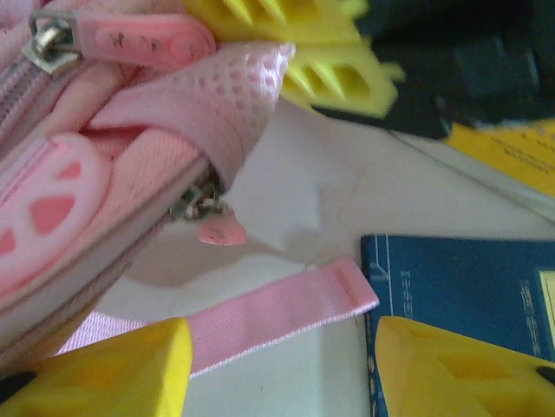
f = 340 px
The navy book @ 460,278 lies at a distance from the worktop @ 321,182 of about 0.08 m.
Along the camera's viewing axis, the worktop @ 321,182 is 0.18 m out.
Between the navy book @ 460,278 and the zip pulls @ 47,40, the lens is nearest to the zip pulls.
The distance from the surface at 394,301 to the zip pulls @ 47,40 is 0.16 m.
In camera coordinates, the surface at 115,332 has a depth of 0.14 m.
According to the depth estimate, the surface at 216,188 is 0.06 m from the camera.
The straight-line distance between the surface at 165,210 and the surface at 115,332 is 0.10 m.
